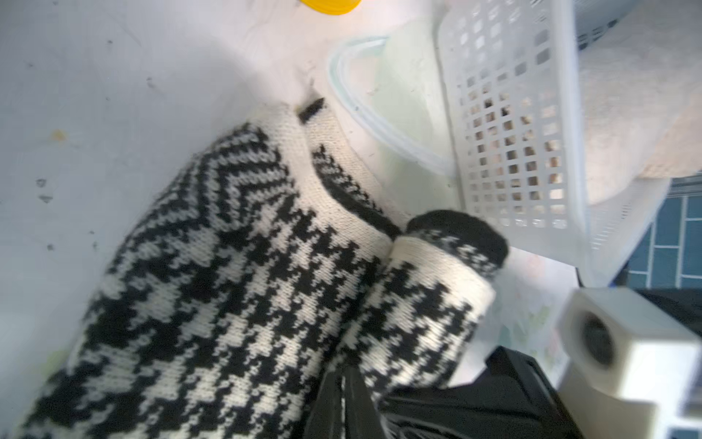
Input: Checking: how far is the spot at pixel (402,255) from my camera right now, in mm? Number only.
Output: 133
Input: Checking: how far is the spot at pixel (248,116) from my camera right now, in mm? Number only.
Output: 146
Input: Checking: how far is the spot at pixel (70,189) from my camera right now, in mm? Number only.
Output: 109
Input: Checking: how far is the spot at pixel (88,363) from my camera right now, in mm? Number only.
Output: 108
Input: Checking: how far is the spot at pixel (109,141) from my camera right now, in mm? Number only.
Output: 115
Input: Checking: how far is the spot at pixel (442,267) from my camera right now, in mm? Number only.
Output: 122
